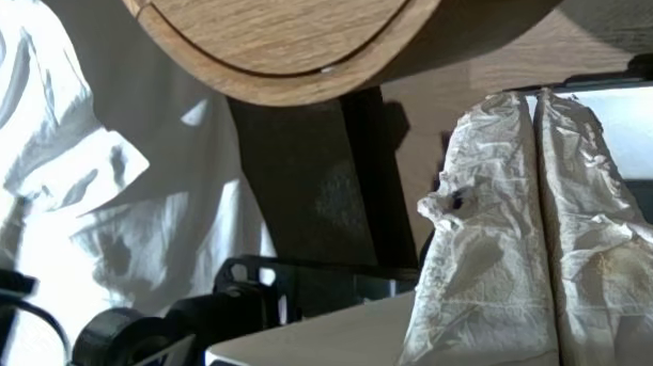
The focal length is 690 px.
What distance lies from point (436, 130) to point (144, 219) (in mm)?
485

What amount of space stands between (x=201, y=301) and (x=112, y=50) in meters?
0.33

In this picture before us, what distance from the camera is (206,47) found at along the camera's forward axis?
1.643ft

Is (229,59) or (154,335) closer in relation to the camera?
(229,59)

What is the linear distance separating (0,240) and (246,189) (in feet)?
0.95

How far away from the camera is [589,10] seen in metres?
0.88

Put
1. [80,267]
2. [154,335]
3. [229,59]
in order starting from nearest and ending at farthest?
1. [229,59]
2. [154,335]
3. [80,267]

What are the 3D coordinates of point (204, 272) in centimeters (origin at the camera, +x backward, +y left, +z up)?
(-96.3, 15.3, -11.8)

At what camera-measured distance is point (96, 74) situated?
84.0cm

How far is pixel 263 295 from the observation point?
77.2cm

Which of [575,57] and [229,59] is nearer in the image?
[229,59]

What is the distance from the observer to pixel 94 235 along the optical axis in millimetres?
873

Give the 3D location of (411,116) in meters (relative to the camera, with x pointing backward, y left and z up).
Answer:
(-1.178, -0.150, 0.114)

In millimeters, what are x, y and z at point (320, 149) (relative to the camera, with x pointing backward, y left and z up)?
(-1092, 4, 52)

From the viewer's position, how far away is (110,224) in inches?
34.73

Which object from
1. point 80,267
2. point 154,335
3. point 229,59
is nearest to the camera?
point 229,59

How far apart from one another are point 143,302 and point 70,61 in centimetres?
30.0

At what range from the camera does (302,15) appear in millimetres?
418

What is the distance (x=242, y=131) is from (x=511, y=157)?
90.8 centimetres

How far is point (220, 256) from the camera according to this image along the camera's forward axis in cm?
97.8

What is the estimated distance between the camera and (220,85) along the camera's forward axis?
0.49 m

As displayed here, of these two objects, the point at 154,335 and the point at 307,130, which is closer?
the point at 154,335

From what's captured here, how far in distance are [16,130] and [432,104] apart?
60.3cm
